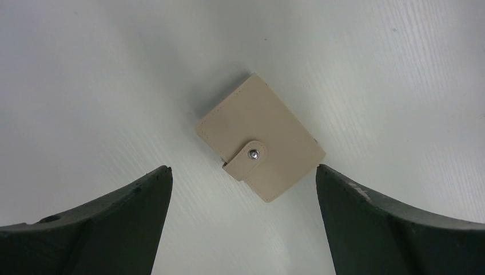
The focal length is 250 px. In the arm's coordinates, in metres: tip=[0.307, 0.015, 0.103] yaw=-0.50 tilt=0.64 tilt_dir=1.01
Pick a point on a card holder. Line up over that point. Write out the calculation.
Card holder: pixel (251, 130)
Spot straight below the gripper: (240, 139)
Offset right in the picture: about 0.010 m
Offset up in the picture: about 0.008 m
Picture right, in the arm's axes = (cos(yaw), sin(yaw)) = (cos(-0.50), sin(-0.50)) = (0.878, -0.479)
Picture up, in the arm's axes = (-sin(yaw), cos(yaw)) = (0.479, 0.878)
Move = offset right * picture right + offset up * picture up = 0.010 * (0.878, -0.479) + 0.008 * (0.479, 0.878) = (0.013, 0.002) m
Goal = tip + move = (0.307, 0.015) + (0.013, 0.002) = (0.320, 0.017) m
Distance to move = sqrt(0.013^2 + 0.002^2) = 0.013 m
Lined up to begin with (within 0.02 m)? 0.013 < 0.02, so yes
